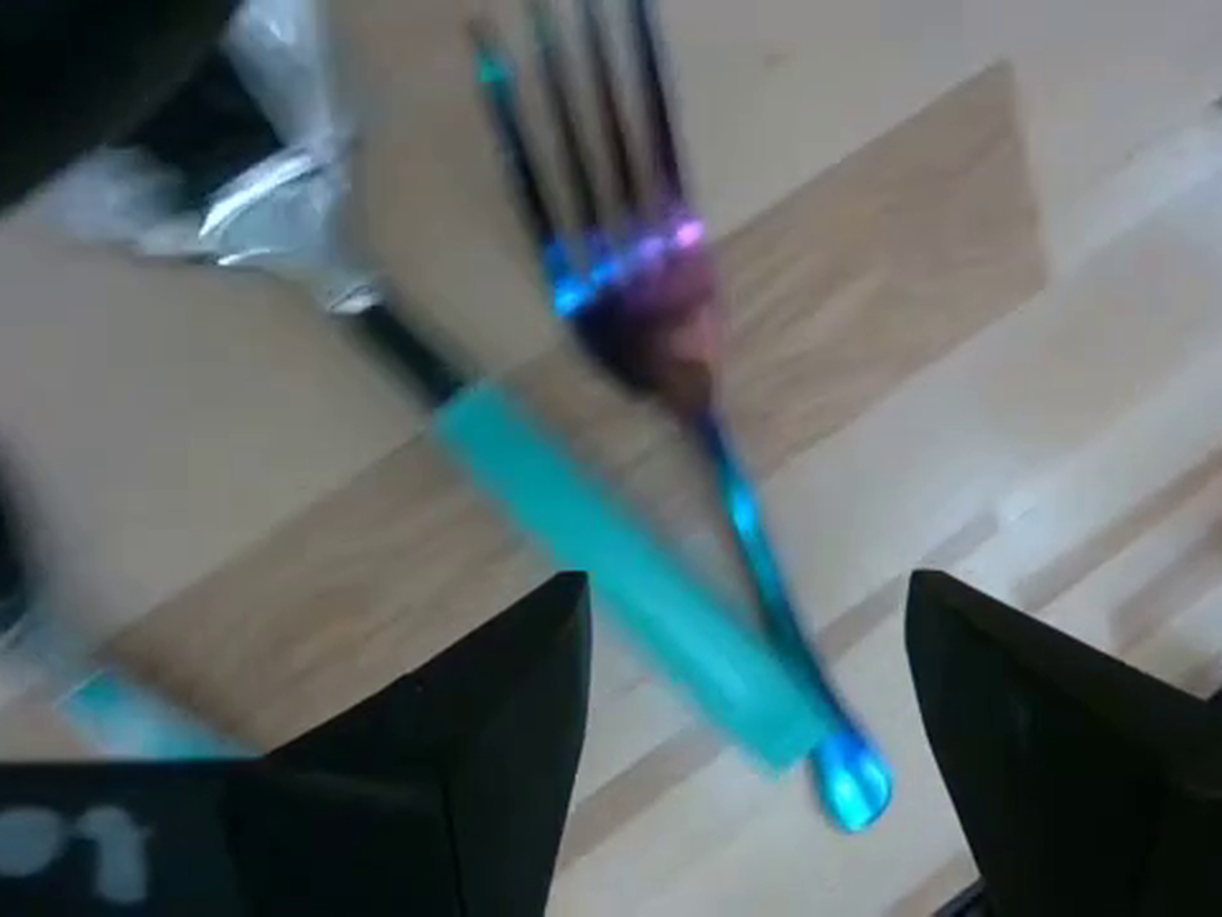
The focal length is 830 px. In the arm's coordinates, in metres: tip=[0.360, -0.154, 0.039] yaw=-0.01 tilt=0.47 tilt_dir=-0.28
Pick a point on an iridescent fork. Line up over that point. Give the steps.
Iridescent fork: at (678, 383)
Spot straight below the gripper: (626, 469)
Offset right in the image ≈ 0.009 m
Offset up in the image ≈ 0.015 m
Image right, in the arm's axes = (cos(yaw), sin(yaw)) = (cos(-0.01), sin(-0.01)) = (1.000, -0.010)
Image up, in the arm's axes = (-sin(yaw), cos(yaw)) = (0.010, 1.000)
Move = offset right · image right + offset up · image up = 0.009 · (1.000, -0.010) + 0.015 · (0.010, 1.000) = (0.009, 0.015) m
Goal = tip + move = (0.360, -0.154) + (0.009, 0.015) = (0.369, -0.139) m
Length of the move = √(0.009² + 0.015²) = 0.017 m
Lined up before the move (within 0.02 m)? 0.017 < 0.02, so yes
